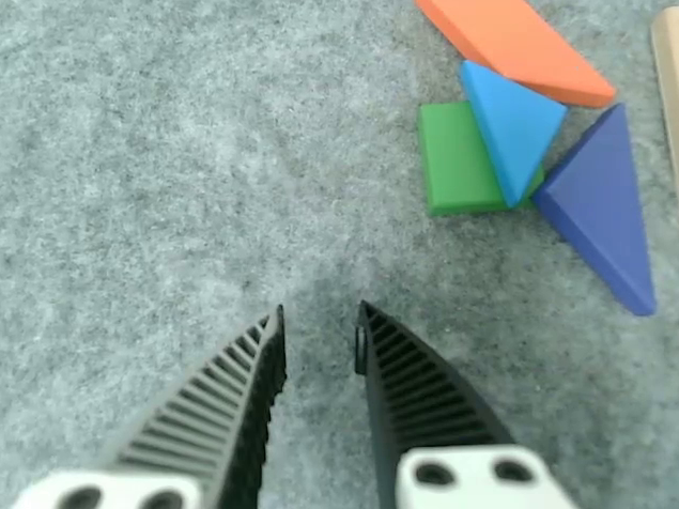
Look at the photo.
Prompt: The green square at pixel (x=457, y=159) vs point (x=236, y=63), which is nearer the lens?
Response: The green square at pixel (x=457, y=159)

Prompt: Point (x=111, y=60) vs point (x=631, y=171), which is nearer the lens?
Response: Point (x=631, y=171)

Prompt: Find the depth of point (x=186, y=222).
Response: Approx. 0.154 metres

Prompt: Compute the depth of point (x=142, y=264) in camera coordinates.
Response: Approx. 0.152 metres

